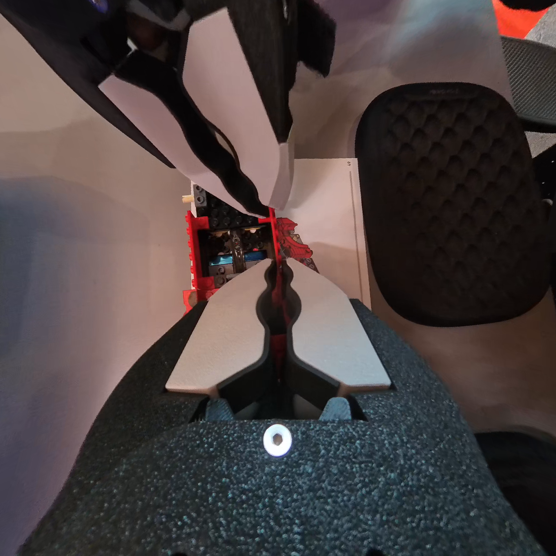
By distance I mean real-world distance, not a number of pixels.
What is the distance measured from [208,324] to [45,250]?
161 mm

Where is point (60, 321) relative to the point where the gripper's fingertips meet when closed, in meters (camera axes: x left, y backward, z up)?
(0.146, -0.012, -0.038)

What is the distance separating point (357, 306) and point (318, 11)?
101 millimetres

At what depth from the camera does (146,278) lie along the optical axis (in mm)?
164

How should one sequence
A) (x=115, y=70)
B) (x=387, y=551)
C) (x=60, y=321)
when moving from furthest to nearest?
(x=60, y=321), (x=115, y=70), (x=387, y=551)

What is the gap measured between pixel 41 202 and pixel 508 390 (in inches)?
14.18

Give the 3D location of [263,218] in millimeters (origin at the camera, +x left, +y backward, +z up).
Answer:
(10, -152, 39)

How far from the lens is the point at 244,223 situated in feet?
0.52

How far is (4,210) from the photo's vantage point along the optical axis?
0.536 ft

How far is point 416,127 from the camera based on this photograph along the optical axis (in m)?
0.17

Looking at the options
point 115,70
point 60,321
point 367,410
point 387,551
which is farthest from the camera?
point 60,321

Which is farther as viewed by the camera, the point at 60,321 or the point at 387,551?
the point at 60,321

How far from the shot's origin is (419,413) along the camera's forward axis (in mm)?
58

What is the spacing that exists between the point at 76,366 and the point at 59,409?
0.090ft

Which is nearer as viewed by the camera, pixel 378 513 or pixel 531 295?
pixel 378 513

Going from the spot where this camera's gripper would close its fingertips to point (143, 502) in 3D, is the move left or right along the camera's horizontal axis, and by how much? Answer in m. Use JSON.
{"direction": "left", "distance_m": 0.024}

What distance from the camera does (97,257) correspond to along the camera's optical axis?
0.16 meters

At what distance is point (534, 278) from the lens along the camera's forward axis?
16.1cm

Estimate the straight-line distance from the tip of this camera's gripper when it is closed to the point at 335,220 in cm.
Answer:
6.4

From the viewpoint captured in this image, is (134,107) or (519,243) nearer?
(134,107)

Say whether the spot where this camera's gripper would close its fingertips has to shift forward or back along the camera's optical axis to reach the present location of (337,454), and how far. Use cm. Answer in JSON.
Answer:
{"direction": "back", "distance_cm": 9.7}

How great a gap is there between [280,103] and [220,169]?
0.05 metres

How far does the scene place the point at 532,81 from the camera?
0.25 metres

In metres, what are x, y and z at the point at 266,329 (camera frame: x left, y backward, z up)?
(0.004, -0.082, -0.018)

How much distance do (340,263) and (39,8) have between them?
170mm

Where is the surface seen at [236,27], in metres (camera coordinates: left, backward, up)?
(0.011, -0.064, 0.069)

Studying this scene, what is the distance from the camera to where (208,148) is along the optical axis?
0.11 m
